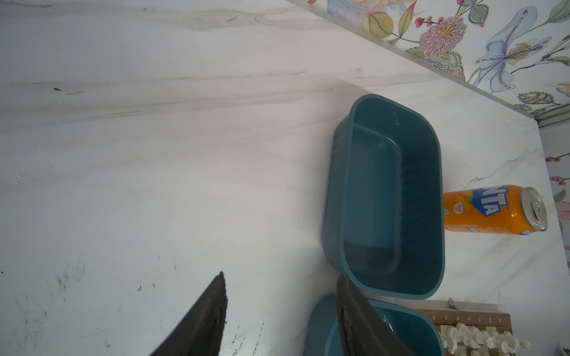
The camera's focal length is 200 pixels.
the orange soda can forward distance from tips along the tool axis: 6 inches.
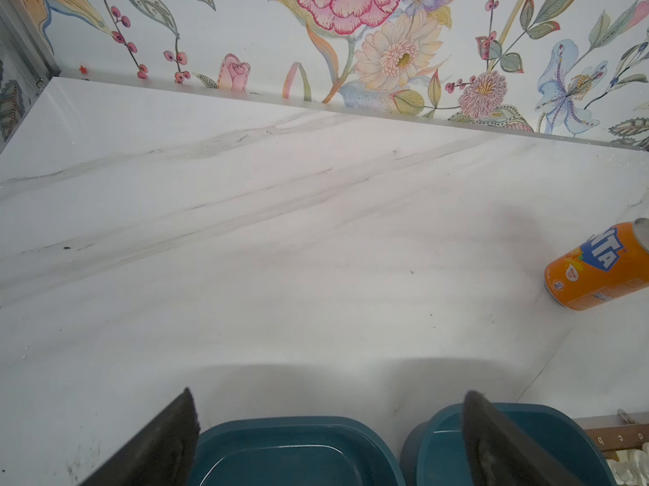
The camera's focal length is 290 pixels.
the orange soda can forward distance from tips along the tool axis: 7 inches.
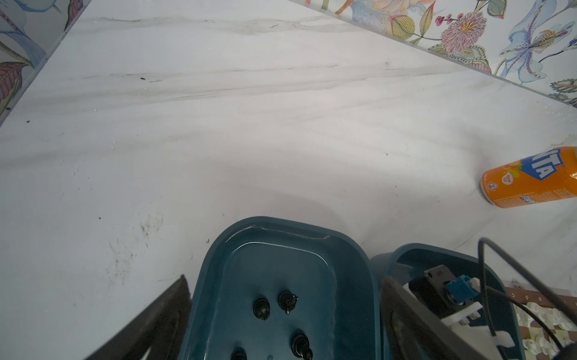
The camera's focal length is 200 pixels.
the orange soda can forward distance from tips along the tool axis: 8 inches.
